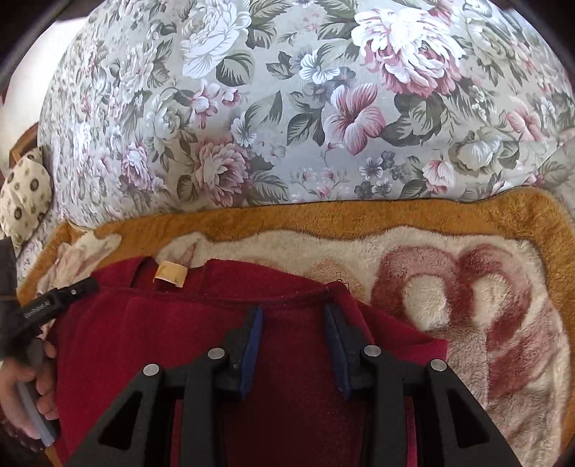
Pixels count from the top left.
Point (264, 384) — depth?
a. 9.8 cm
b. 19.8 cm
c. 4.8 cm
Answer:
a
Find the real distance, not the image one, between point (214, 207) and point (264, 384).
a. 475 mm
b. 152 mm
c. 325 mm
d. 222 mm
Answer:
d
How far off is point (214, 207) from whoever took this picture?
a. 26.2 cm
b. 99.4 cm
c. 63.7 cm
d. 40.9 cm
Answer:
a
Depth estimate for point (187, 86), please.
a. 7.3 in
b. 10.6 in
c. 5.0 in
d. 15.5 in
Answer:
a
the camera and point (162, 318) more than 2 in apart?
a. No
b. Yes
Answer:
b
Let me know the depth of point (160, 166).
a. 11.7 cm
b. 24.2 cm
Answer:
b
